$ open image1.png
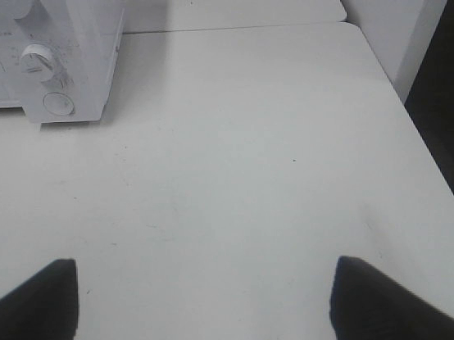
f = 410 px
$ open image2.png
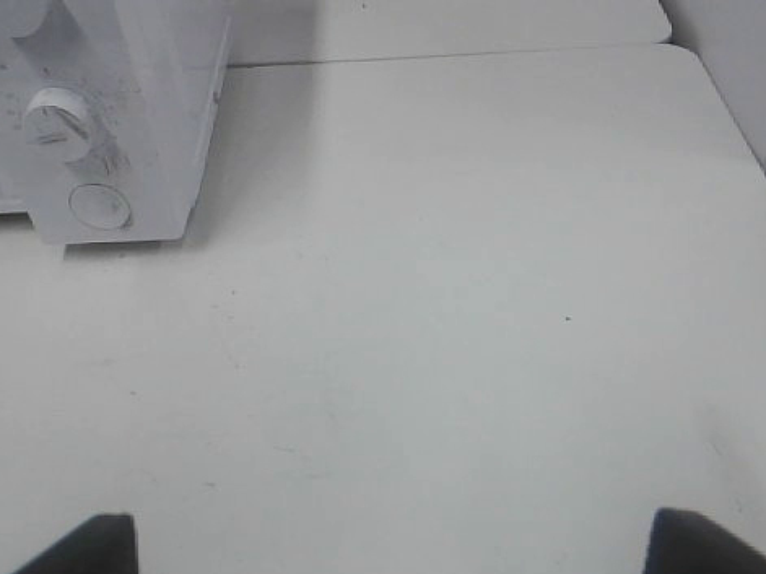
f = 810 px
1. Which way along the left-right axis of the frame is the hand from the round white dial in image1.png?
right
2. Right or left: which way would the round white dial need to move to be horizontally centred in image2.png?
right
